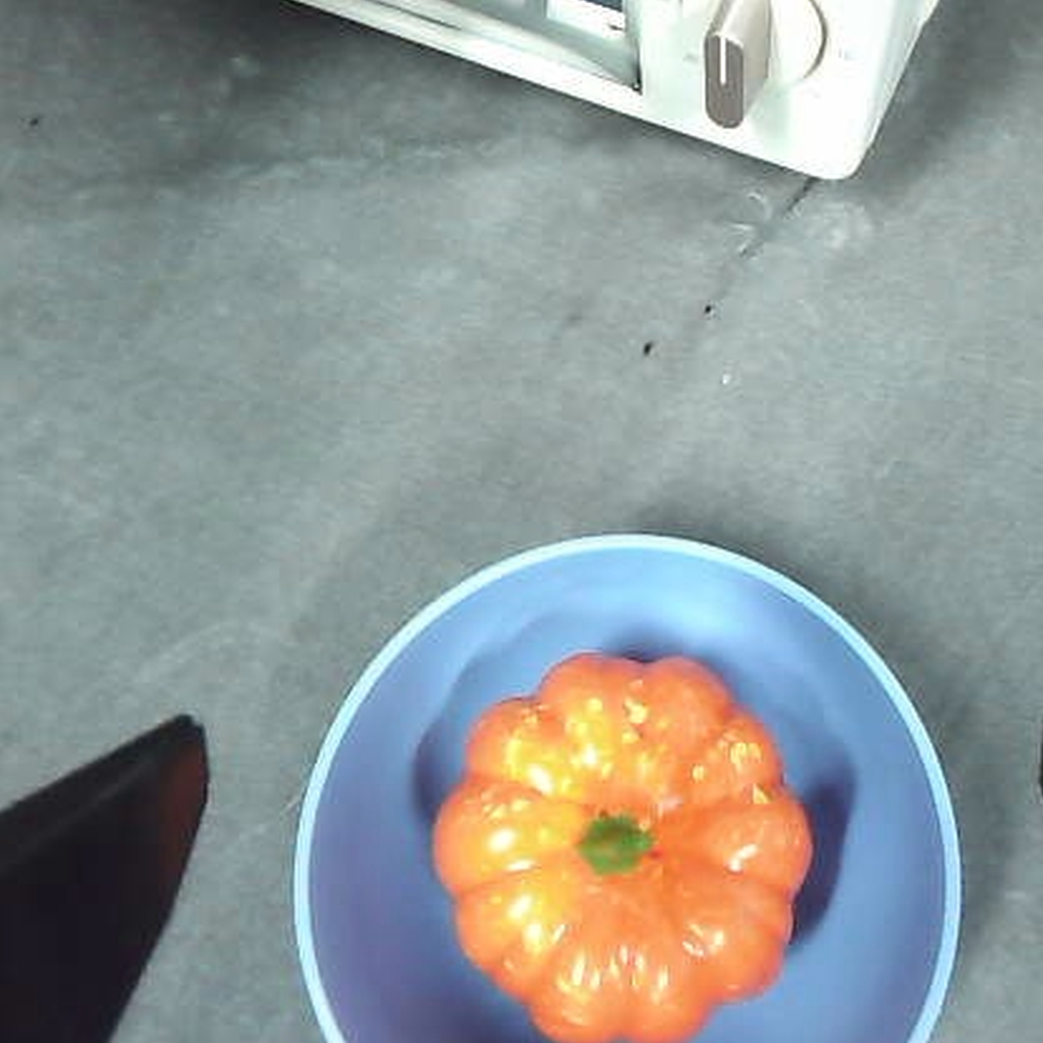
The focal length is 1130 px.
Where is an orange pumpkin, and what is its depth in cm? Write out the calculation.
Location: (623, 845)
Endpoints: (466, 954), (776, 751)
Size in pixels = sqrt((776 - 466)**2 + (954 - 751)**2) = 371 px
Physical size ~ 7.7 cm
Depth = focal length * physical size / size in pixels = 1130 * 7.7 / 371 = 23.5 cm
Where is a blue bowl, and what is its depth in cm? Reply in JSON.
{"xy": [374, 888], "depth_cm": 25.6}
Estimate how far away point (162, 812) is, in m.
0.11
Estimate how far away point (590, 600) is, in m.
0.28
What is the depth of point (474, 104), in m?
0.36
